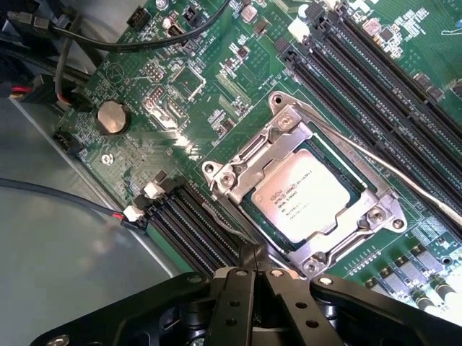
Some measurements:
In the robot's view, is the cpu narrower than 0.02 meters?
No
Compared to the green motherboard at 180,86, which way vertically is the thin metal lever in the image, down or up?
down
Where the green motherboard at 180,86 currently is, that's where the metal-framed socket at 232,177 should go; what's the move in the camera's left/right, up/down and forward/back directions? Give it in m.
0.031 left, then 0.055 up, then 0.005 forward
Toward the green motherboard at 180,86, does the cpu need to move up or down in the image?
up
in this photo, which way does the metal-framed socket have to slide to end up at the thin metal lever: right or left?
right
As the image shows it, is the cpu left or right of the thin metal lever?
left
